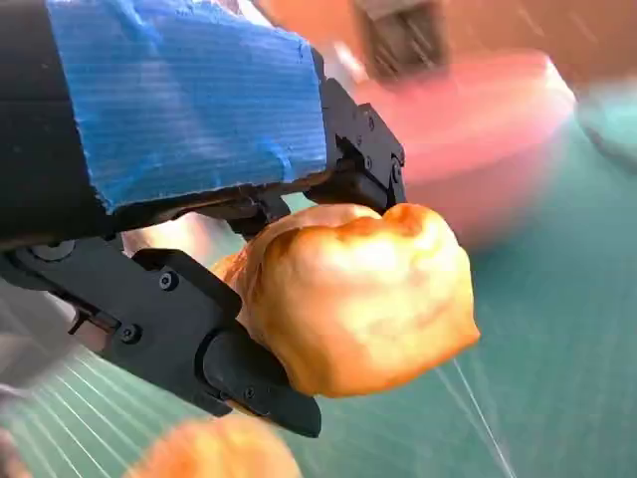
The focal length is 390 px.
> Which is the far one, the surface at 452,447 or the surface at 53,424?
surface at 53,424
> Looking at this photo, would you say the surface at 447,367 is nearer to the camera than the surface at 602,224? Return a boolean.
true
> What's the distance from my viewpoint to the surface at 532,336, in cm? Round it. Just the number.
20
